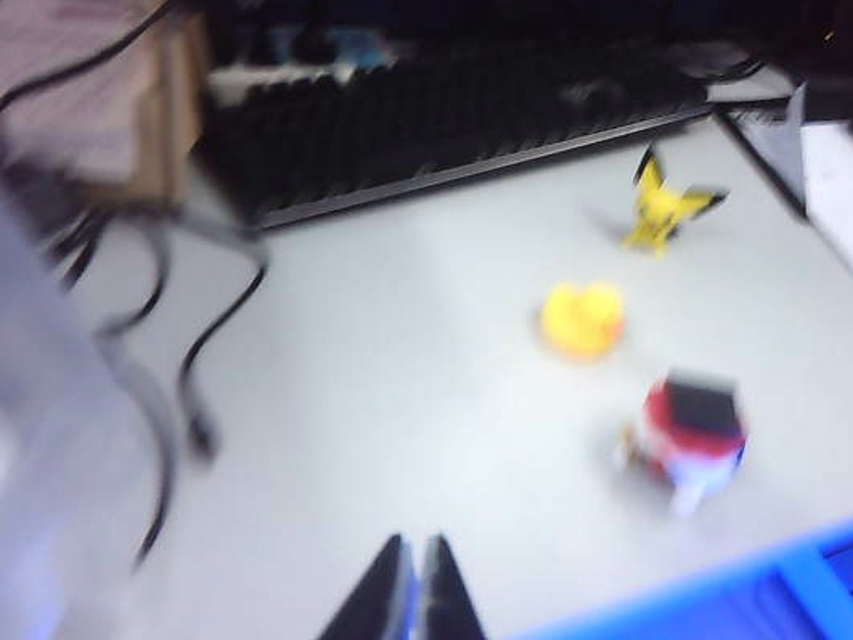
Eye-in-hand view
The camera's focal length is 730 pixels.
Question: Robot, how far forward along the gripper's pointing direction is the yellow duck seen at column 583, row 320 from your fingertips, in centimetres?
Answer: 30.0 cm forward.

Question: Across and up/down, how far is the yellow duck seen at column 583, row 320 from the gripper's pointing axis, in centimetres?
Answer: Move 6.3 cm right and 16.7 cm down.

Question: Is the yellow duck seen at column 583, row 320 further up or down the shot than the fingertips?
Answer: The yellow duck seen at column 583, row 320 is further up in the shot.

